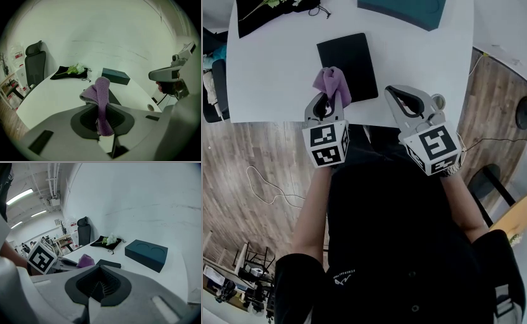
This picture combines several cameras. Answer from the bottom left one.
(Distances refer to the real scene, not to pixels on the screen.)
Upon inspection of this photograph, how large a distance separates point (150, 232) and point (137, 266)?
0.283 metres

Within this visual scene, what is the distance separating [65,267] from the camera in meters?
0.158

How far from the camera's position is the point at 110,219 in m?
0.577

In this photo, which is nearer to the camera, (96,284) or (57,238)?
(96,284)

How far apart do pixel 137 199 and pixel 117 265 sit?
19.13 inches

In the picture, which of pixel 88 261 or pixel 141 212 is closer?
pixel 88 261

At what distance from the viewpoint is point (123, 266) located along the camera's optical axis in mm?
300

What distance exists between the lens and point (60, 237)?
8.098 ft

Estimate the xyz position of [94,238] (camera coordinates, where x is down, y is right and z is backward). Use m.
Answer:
(-0.097, -0.123, -1.079)

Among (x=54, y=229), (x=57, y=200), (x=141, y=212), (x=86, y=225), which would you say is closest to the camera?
(x=141, y=212)

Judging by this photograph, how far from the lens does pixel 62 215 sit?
3.792 metres

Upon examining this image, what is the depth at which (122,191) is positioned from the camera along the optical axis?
326mm

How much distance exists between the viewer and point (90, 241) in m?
1.258

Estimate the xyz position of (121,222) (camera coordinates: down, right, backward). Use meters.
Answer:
(-0.207, 0.207, -0.494)

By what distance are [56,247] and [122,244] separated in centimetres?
521.0

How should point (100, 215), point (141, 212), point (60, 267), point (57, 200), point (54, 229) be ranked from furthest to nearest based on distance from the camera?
point (54, 229) → point (57, 200) → point (100, 215) → point (141, 212) → point (60, 267)

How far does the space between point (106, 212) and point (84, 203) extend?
23.56 inches

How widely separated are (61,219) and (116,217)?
201.79 inches

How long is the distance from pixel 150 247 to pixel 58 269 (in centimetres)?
45.8

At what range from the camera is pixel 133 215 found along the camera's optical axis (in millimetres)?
377

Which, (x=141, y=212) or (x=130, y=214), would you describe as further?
(x=130, y=214)

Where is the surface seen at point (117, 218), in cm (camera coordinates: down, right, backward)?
(-25.4, 17.3, -50.7)

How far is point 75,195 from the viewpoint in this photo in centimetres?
95.3
